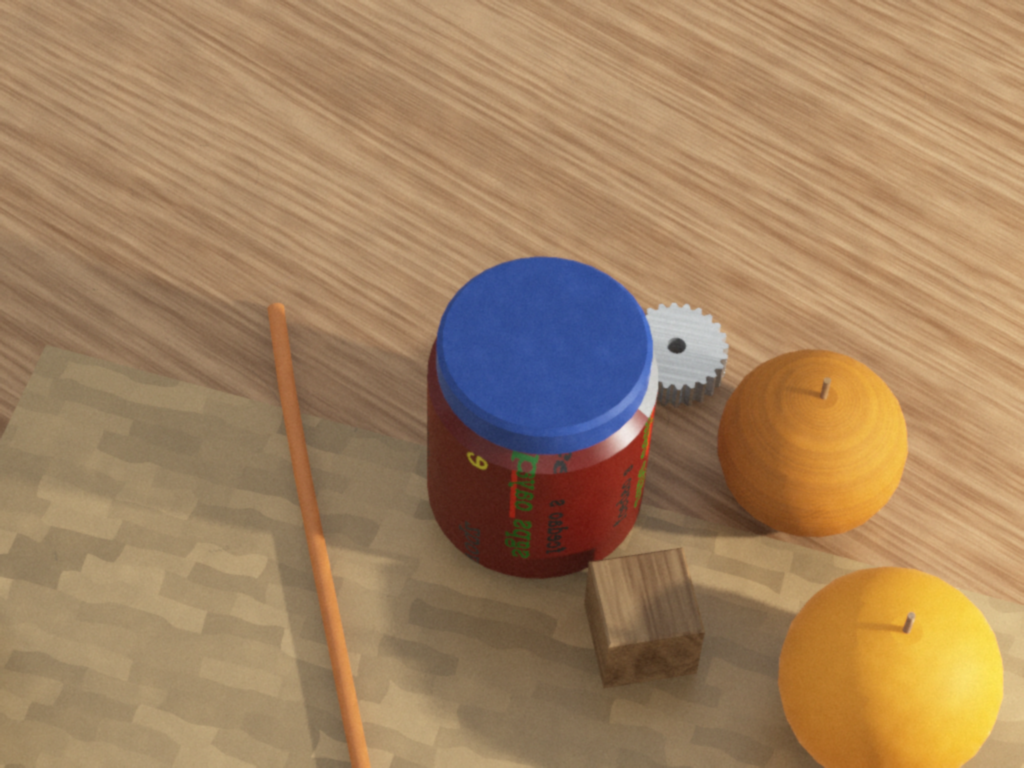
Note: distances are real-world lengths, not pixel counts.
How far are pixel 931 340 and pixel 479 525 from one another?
20.1cm

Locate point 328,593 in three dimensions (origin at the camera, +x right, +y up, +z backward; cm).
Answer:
(-6.4, -7.3, -87.0)

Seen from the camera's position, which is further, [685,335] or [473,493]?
[685,335]

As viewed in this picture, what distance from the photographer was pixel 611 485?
837 millimetres

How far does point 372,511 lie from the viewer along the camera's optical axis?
0.895 meters

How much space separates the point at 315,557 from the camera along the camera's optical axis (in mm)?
878

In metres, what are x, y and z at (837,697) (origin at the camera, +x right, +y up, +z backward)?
(0.104, -0.100, -0.798)

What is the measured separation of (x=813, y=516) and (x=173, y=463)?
0.231 m

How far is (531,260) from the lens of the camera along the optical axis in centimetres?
83.7

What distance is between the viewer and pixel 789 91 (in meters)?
1.006

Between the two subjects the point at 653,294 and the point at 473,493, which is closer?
the point at 473,493

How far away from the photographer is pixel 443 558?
2.906ft

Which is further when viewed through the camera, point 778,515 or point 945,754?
point 778,515

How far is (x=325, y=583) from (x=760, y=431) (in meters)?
0.160

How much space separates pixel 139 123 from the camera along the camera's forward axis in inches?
38.91

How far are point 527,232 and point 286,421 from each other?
0.415ft

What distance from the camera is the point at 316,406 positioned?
919mm
